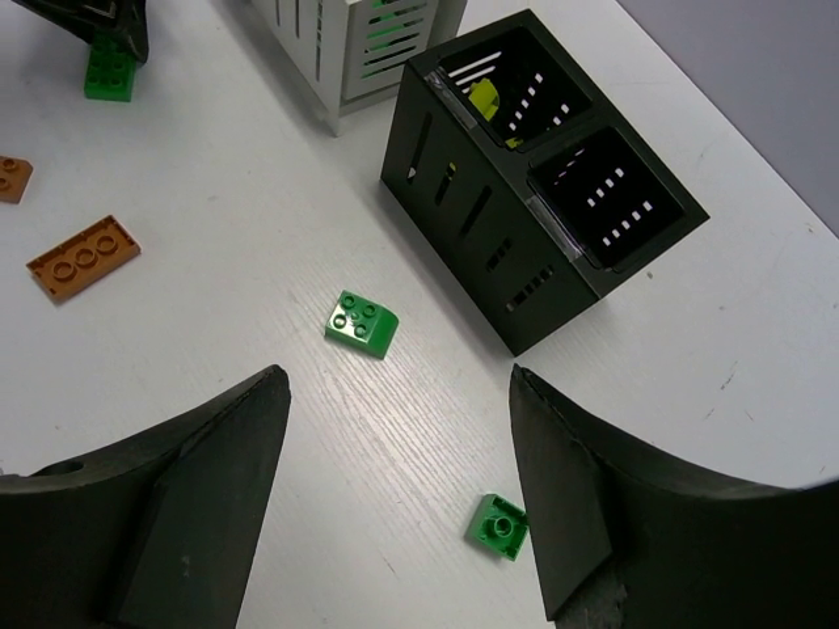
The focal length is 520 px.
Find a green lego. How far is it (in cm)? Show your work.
Position in the image: (109, 79)
Endpoints: (88, 65), (134, 72)
Size in the image = √((134 − 88)² + (72 − 65)²) = 47 px
True size ≈ 3.5 cm
Distance = focal length × true size ÷ size in the image = 520 × 3.5 ÷ 47 = 38.7 cm
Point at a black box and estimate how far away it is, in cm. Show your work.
Position in the image: (543, 202)
Endpoints: (433, 49), (613, 288)
Size in the image = √((613 − 433)² + (288 − 49)²) = 299 px
True size ≈ 18.5 cm
Distance = focal length × true size ÷ size in the image = 520 × 18.5 ÷ 299 = 32.2 cm
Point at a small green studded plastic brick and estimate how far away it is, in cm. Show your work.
Position in the image: (359, 321)
Endpoints: (333, 311), (392, 336)
Size in the image = √((392 − 333)² + (336 − 311)²) = 64 px
True size ≈ 4.7 cm
Distance = focal length × true size ÷ size in the image = 520 × 4.7 ÷ 64 = 38.2 cm
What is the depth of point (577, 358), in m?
0.42
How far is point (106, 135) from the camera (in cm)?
39.7
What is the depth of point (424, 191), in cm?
38.5
